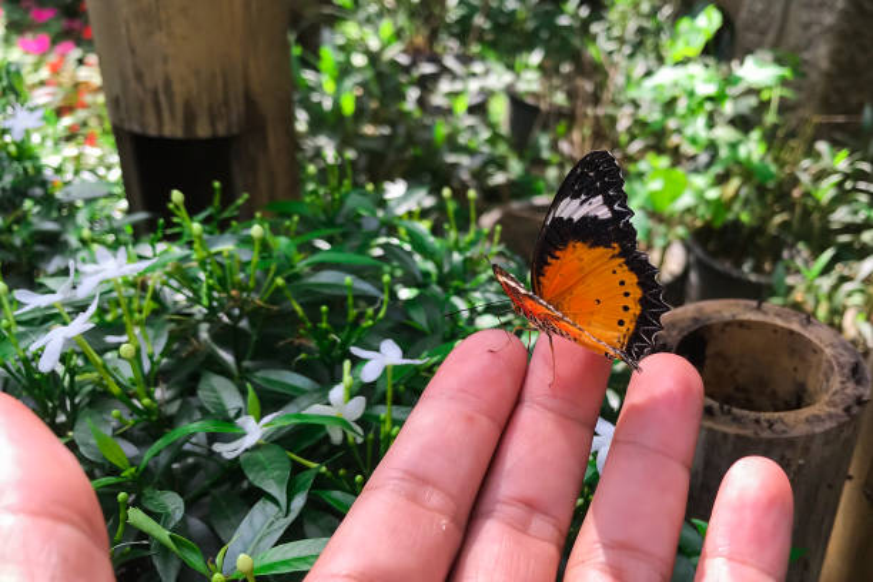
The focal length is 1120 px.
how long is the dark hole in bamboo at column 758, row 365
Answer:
Roughly 7.3cm.
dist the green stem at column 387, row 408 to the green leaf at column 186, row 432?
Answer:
Roughly 7.5cm.
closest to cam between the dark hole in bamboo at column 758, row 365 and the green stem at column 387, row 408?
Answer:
The green stem.
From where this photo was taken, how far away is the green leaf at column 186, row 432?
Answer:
Roughly 40.3cm.
